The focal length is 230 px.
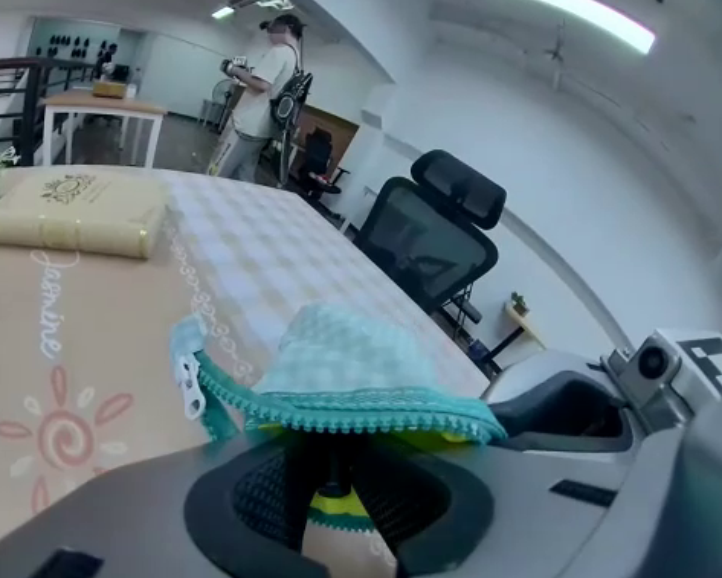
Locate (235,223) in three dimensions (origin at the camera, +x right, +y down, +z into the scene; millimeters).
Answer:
(-237, -131, 399)

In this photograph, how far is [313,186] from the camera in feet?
10.741

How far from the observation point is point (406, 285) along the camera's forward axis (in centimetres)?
94.9

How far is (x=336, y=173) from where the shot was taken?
3.498 m

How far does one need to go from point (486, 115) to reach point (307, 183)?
260.2cm

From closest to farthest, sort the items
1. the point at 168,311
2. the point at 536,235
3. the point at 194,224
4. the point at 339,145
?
1. the point at 168,311
2. the point at 194,224
3. the point at 536,235
4. the point at 339,145

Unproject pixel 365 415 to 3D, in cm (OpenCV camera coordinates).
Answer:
(0.2, 4.2, 7.0)

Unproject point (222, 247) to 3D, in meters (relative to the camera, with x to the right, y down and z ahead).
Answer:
(-0.216, -0.069, 0.322)

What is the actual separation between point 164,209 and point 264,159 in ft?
16.253

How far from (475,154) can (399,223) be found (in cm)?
249.0

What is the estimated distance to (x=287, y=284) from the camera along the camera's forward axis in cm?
34.7

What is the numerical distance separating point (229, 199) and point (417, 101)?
139.03 inches

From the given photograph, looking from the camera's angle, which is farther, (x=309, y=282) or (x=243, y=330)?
(x=309, y=282)

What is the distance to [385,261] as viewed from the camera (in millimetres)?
964

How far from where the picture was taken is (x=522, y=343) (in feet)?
7.624

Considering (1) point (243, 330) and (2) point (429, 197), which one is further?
(2) point (429, 197)

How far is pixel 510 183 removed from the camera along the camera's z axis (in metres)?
2.409

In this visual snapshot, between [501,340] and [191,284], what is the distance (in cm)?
304.7

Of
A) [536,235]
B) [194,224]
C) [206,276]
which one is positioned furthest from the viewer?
[536,235]

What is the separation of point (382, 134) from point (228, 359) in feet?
12.414

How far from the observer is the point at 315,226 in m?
0.608

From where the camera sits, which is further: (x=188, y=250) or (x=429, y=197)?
(x=429, y=197)

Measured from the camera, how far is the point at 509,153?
92.78 inches
